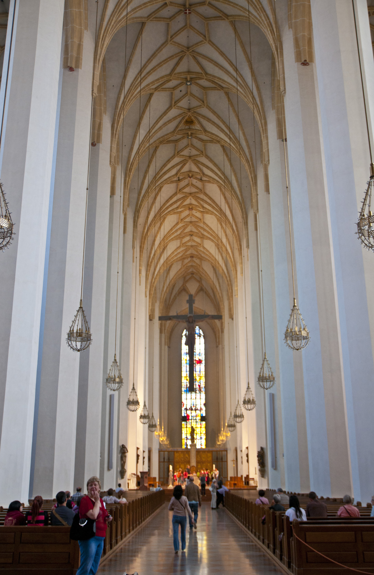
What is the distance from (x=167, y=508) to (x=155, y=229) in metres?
15.6

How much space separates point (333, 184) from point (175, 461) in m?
31.8

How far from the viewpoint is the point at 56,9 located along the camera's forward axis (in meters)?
10.2

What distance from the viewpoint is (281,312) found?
15.2 meters

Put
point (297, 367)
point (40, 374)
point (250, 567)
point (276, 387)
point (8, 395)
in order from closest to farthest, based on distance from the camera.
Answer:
point (250, 567) → point (8, 395) → point (40, 374) → point (297, 367) → point (276, 387)

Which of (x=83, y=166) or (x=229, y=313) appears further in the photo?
(x=229, y=313)

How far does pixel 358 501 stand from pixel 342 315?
285 centimetres

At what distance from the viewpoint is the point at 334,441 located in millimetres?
10672

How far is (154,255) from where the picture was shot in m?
32.0

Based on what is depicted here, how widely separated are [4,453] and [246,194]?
18670 mm

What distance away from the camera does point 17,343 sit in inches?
330

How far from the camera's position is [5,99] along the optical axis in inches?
367

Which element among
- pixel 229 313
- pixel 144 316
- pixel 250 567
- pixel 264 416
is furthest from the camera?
pixel 229 313

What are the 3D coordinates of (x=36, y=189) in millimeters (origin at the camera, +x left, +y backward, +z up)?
(2656, -8992, 1736)

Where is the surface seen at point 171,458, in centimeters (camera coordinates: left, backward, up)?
(113, -3709, -1240)

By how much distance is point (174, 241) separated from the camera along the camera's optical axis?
3425 centimetres

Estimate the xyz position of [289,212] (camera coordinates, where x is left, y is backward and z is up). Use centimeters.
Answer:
(-296, -1469, 216)

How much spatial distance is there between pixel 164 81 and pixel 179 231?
45.6 ft

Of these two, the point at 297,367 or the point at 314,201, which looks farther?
the point at 297,367

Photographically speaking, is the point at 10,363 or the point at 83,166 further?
the point at 83,166

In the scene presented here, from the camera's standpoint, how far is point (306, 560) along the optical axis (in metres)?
5.52

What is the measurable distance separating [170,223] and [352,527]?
27014mm

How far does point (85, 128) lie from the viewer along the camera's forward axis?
1315 cm
